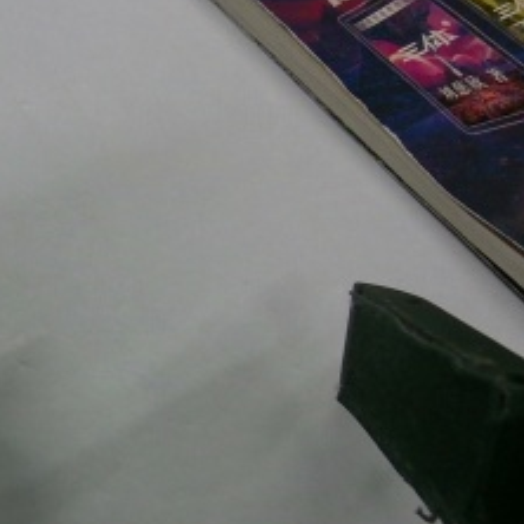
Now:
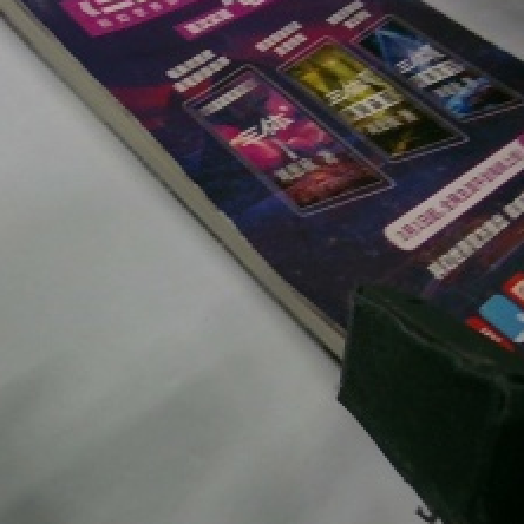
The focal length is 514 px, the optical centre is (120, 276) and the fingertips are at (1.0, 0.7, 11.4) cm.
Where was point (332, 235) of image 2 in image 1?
[504, 155]
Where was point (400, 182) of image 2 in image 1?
out of view
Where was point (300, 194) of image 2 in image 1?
[468, 113]
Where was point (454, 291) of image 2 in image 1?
out of view
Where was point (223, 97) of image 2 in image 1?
[379, 12]
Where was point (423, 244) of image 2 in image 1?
out of view
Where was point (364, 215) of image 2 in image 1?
out of view
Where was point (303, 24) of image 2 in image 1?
out of view
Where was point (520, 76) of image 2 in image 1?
out of view
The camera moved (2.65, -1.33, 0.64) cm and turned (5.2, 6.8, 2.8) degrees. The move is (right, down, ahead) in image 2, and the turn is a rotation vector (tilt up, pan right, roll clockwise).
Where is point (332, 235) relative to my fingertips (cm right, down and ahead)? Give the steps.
Match in image 1: (504, 155)
Lens distortion: small
Corrected for the turn = (504, 155) rotated by (-5.2, -6.8, -2.8) degrees = (406, 195)
Disparity in x = 406 - 332 = 74 px
Pixels from centre = 406 - 120 = 286 px
Depth = (focal length × move right - pixels from centre × move ahead) / disparity = (514 × 2.65 - 286 × 0.64) / 74 = (1362.1 - 183.04) / 74 = 1179.06 / 74 = 15.9 cm
Right of the camera = (x - centre x) × depth / focal length = (332 - 120) × 15.9 / 514 = 6.6 cm
Down from the camera = (y - centre y) × depth / focal length = (235 - 276) × 15.9 / 514 = -1.3 cm
Offset = (right, down, depth) - fingertips = (6.6, -1.3, 15.9) - (1.0, 0.7, 11.4) = (5.6, -2.0, 4.5) cm
If I closed now, would that point be between the fingertips? no
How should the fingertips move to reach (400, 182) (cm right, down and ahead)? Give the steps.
Match in image 1: out of view, so can't triangulate
Depth by eye ≈ 17.2 cm
Right of the camera = (x - centre x) × depth / focal length = (400 - 120) × 17.2 / 514 = 9.4 cm
Down from the camera = (y - centre y) × depth / focal length = (182 - 276) × 17.2 / 514 = -3.1 cm
Offset = (right, down, depth) - fingertips = (9.4, -3.1, 17.2) - (1.0, 0.7, 11.4) = (8.4, -3.8, 5.8) cm
If I closed now, would that point be between the fingertips? no
